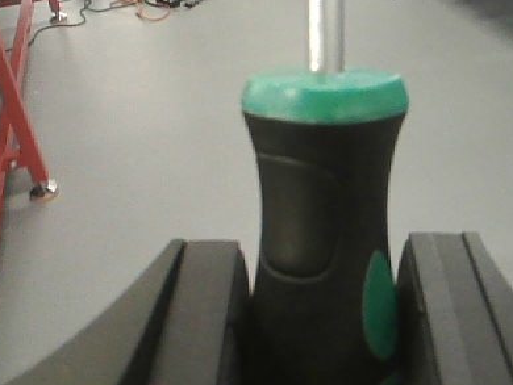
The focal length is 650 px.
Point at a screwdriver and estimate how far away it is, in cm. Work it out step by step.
Position in the image: (325, 121)
Endpoints: (245, 116), (404, 116)
Span in the image = 404 − 245 = 159 px
Physical span ≈ 2.5 cm
Distance = focal length × physical span / span in the image = 650 × 2.5 / 159 = 10.2 cm
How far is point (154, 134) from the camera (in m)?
2.100
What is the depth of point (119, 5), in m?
3.108
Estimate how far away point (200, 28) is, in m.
2.815
